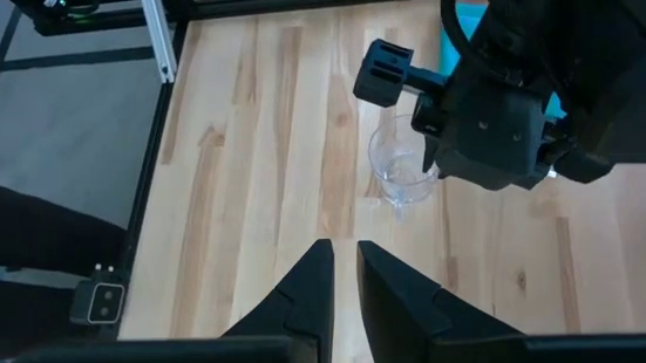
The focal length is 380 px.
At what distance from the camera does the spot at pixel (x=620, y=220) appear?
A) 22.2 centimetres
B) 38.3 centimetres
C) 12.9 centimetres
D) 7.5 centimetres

B)

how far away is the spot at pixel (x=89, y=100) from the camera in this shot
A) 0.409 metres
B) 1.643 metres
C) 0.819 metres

B)

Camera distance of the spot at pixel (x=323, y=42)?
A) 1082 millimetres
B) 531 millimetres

B)

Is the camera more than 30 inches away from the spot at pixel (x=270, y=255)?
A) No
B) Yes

A)

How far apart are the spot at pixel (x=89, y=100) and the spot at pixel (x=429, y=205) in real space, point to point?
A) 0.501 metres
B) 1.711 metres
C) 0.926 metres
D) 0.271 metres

B)

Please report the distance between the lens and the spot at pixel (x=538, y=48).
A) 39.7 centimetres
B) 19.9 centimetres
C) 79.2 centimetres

B)

